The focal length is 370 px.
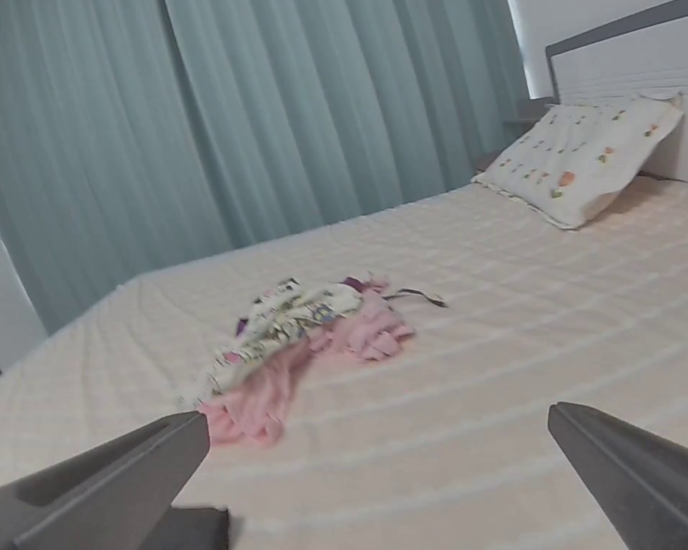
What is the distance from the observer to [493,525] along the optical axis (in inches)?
11.58

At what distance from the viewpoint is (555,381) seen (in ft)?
1.360

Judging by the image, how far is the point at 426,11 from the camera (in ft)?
4.604

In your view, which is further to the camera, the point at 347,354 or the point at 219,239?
the point at 219,239

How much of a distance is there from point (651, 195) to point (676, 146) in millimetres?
136

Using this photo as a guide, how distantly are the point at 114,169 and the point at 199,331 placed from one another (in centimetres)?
146.2

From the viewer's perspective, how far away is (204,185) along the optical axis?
1777 millimetres

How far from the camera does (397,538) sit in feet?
1.033

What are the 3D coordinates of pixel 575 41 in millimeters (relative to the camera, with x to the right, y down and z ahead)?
(747, -739, 932)

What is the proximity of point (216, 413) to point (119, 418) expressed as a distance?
10.34 inches

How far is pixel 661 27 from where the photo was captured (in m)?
0.556

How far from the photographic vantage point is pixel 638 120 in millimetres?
675

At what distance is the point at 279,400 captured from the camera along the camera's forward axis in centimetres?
54.2

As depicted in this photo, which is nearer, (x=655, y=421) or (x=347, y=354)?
(x=655, y=421)

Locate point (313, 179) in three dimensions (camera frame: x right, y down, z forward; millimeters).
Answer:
(-148, -453, 1751)

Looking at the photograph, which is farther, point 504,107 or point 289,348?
point 504,107

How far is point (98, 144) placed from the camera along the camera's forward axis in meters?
1.759

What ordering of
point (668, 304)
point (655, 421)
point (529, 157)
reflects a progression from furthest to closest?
point (529, 157), point (668, 304), point (655, 421)

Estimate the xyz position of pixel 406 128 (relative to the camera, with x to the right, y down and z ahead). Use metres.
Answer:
(0.288, -0.674, 1.627)

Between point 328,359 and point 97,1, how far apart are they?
7.118 ft

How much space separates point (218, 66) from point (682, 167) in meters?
1.835

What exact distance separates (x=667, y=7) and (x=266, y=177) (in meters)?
1.656

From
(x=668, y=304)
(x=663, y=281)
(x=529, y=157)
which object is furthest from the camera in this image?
(x=529, y=157)
